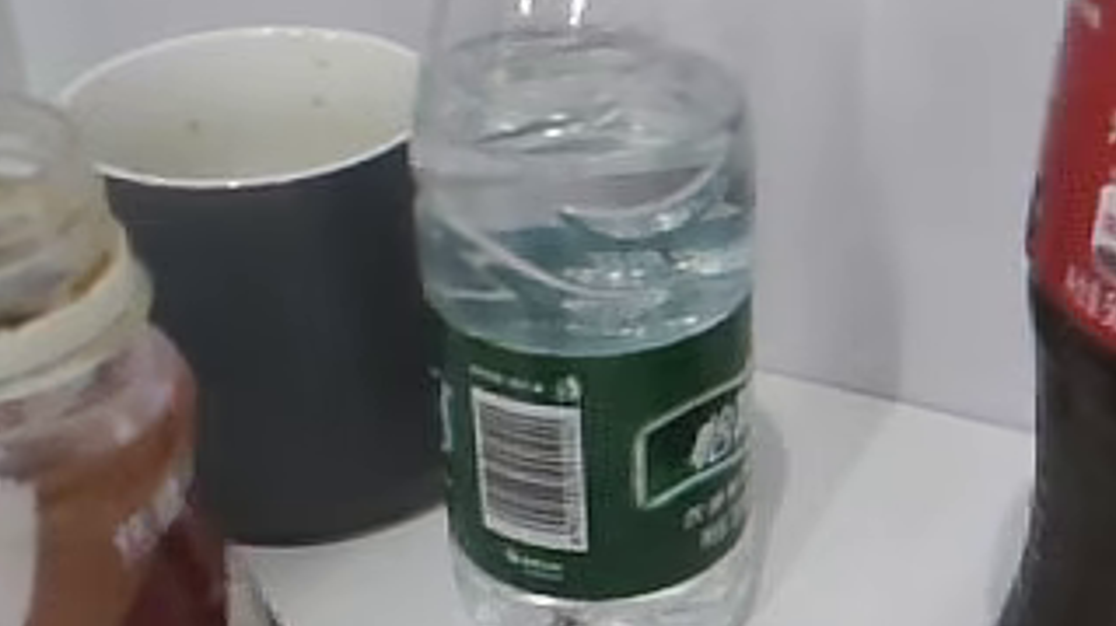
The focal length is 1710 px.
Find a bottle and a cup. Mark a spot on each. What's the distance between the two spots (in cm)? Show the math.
Bottle: pixel (578, 127), depth ≈ 26.7 cm
Cup: pixel (253, 145), depth ≈ 38.0 cm
Offset in the image plane ≈ 8.4 cm
Depth offset = 38.0 - 26.7 = 11.3 cm
Total distance = √(offset in the image plane² + depth offset²) = √(8.4² + 11.3²) = 14.1 cm
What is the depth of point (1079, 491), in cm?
24.2
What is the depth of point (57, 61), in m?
0.47
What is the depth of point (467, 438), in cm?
30.0
